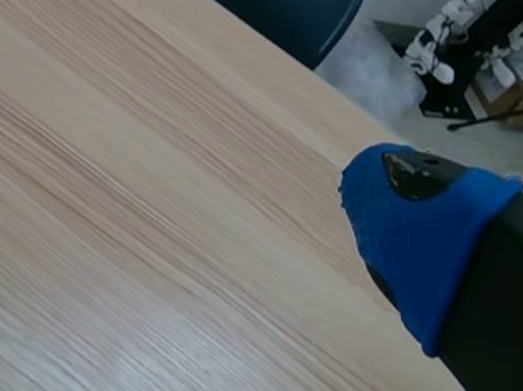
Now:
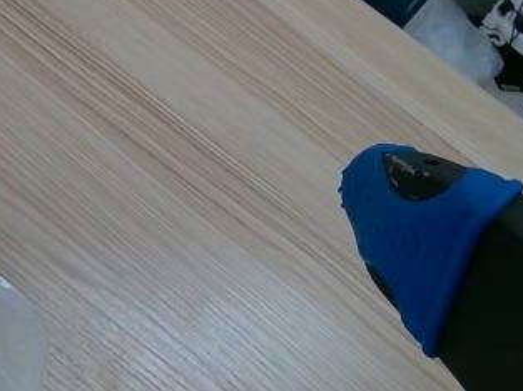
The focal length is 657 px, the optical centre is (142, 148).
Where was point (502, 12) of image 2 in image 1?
[423, 43]
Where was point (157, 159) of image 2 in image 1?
[71, 208]
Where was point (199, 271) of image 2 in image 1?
[112, 320]
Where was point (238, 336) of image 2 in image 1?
[150, 383]
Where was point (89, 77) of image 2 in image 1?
[3, 128]
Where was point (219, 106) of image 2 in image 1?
[134, 152]
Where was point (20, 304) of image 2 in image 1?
out of view
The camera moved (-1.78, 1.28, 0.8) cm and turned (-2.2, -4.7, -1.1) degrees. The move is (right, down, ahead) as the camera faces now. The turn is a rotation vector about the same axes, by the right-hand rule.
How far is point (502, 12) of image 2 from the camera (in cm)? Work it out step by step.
Same point in image 1: (423, 43)
Lens distortion: small
Without the rotation = (423, 43) rotated by (2.2, 4.7, 1.1) degrees = (494, 18)
Parallax in x = 494 − 502 = -8 px, too small to triangulate
Depth by eye ≈ 150.6 cm
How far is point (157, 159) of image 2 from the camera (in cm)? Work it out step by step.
Same point in image 1: (71, 208)
Lens distortion: small
Without the rotation = (71, 208) rotated by (2.2, 4.7, 1.1) degrees = (124, 182)
Parallax in x = 124 − 157 = -33 px
Pixels from centre = 124 − 142 = -18 px
Depth = (focal length × move right − pixels from centre × move ahead) ÷ parallax = (657 × (-1.78) − (-18) × 0.8) ÷ (-33) = (-1169.46 − (-14.4)) ÷ (-33) = -1155.06 ÷ (-33) = 35.0 cm
